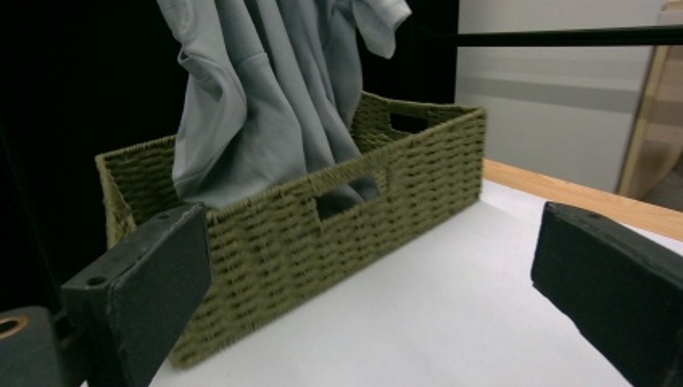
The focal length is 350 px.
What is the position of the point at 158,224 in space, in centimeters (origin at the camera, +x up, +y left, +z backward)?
(-0.7, 4.3, -8.2)

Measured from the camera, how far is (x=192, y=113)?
0.914 ft

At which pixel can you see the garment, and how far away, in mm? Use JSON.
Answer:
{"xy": [266, 89], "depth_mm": 282}

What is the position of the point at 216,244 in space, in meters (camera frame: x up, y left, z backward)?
(-0.038, 0.092, -0.258)

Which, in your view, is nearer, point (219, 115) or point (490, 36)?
point (219, 115)

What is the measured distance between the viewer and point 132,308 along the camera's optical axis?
0.212 ft

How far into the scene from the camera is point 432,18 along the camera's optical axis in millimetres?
1381

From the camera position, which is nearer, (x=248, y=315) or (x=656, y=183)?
(x=248, y=315)

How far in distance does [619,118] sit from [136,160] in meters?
1.475

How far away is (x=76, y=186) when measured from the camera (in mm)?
680

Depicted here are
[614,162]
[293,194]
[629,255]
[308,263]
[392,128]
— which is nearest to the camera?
[629,255]

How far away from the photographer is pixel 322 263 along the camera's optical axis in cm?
32.3

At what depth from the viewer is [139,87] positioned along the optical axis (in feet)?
2.279

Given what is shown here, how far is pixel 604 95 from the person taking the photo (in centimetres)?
122.9

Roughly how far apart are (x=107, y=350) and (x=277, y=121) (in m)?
0.241

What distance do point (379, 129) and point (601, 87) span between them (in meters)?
1.134

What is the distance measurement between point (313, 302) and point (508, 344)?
165 millimetres

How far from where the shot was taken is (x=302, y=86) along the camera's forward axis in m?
0.309
